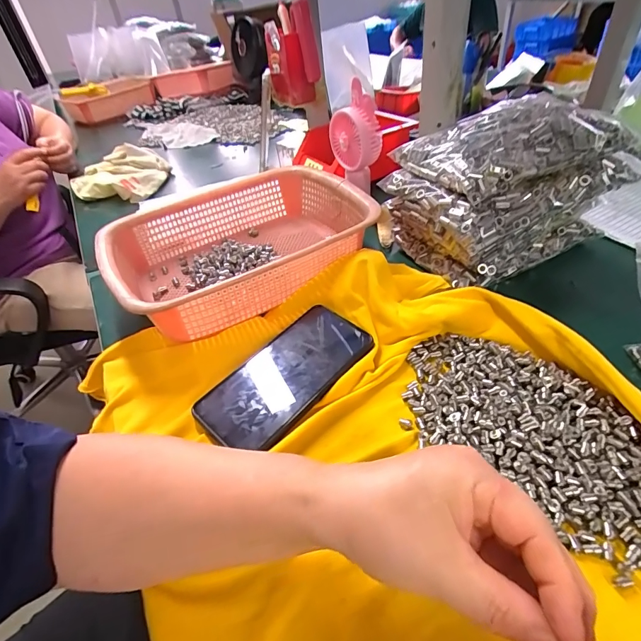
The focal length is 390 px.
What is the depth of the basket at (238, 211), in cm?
47.1
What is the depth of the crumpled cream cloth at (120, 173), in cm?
77.0
